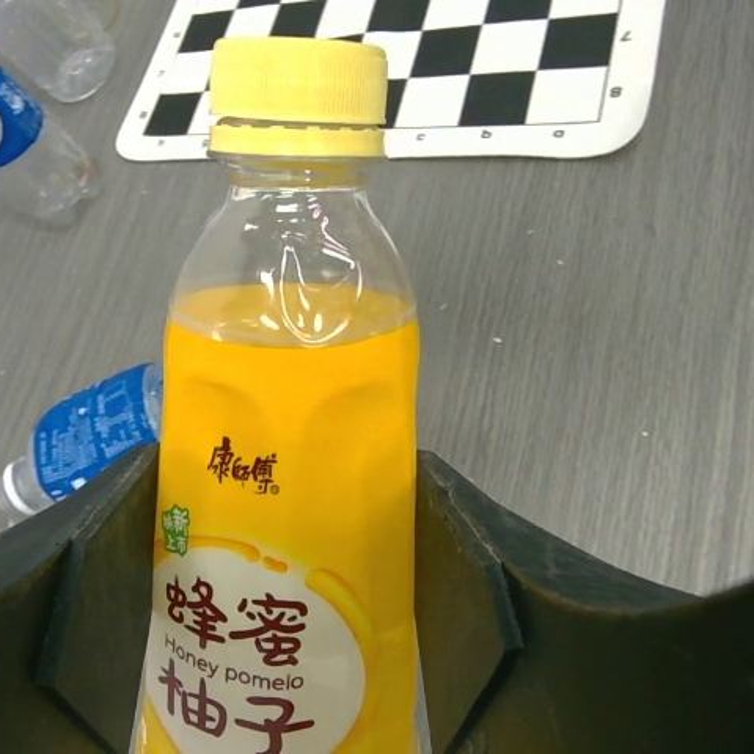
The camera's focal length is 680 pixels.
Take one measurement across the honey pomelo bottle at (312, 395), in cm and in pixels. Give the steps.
True size ≈ 4.5 cm
Opposite edges: (164, 395), (415, 395)
Size in pixels = 415 - 164 = 251 px
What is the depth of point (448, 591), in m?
0.10
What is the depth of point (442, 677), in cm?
10.6
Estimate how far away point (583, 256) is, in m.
0.33
